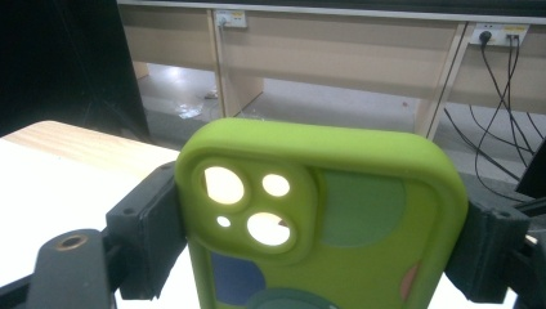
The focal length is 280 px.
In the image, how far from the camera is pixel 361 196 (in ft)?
0.238

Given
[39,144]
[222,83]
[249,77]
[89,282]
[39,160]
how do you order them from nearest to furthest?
1. [89,282]
2. [39,160]
3. [39,144]
4. [222,83]
5. [249,77]

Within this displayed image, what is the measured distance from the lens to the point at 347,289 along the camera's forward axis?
0.277 ft

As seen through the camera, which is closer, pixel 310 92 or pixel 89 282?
pixel 89 282

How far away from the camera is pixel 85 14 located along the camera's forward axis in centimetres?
115.7

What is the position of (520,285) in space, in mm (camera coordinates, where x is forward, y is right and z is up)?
(65, 58, -30)

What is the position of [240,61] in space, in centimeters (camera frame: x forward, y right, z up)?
(160.8, -18.8, 53.8)

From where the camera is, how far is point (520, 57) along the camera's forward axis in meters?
1.104

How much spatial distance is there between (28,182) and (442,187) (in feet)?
1.487

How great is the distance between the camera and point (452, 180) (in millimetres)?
66

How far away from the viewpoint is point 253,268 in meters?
0.089

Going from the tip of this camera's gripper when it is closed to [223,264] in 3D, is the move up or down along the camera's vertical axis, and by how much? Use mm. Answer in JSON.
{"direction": "down", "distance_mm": 29}

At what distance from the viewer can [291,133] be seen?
7.5 cm

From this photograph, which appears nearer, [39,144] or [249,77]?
[39,144]

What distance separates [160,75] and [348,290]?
2.829 meters

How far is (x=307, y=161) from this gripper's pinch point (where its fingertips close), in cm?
4.3

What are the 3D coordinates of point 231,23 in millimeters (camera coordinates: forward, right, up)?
(1478, -221, 694)

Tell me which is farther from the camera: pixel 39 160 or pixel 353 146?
pixel 39 160

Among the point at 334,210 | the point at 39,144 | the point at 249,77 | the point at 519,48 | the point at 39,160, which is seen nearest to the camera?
the point at 334,210

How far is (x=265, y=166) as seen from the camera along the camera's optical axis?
74mm

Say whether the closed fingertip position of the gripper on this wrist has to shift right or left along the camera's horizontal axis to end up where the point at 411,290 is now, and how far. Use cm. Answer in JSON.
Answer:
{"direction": "right", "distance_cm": 3.1}

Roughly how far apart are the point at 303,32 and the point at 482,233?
1.473 metres

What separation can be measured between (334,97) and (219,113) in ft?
2.925

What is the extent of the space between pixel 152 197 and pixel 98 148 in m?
0.454

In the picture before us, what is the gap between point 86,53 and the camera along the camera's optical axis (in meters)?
1.263

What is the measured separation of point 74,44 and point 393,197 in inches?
61.25

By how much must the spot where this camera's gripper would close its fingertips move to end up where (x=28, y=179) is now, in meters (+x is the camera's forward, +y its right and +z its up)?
(0.245, -0.323, -0.025)
